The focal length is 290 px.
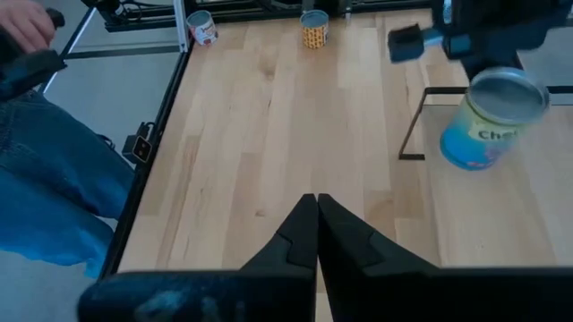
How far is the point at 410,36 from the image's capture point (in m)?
0.292

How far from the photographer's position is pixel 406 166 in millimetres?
513

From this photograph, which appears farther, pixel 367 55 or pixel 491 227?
pixel 367 55

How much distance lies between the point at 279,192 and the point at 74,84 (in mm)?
2200

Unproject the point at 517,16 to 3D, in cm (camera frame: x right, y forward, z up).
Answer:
(18.2, 22.5, 11.2)

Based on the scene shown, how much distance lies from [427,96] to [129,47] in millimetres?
2352

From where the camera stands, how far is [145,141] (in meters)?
0.590

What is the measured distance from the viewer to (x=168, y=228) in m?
0.524

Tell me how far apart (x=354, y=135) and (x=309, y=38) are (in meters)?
0.275

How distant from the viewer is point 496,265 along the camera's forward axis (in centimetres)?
29.2

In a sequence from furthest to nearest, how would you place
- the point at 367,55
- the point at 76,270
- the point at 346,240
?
1. the point at 76,270
2. the point at 367,55
3. the point at 346,240

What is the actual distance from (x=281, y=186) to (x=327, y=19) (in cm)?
40.4

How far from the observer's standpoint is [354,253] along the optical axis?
0.063 m

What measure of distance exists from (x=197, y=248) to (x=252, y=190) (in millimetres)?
139

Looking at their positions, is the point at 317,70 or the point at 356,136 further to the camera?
the point at 317,70

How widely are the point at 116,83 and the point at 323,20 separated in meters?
1.818

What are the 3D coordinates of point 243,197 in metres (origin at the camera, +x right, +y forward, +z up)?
(-0.078, 0.533, -0.069)

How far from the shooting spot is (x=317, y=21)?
26.07 inches

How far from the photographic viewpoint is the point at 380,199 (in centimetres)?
49.2

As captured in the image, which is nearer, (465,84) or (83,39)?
(465,84)

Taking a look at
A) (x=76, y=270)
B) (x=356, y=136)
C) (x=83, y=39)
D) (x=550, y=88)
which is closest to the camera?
(x=550, y=88)

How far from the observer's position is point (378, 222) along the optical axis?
1.555 ft

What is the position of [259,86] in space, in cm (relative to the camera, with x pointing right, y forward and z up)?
(-6.1, 66.3, 16.8)
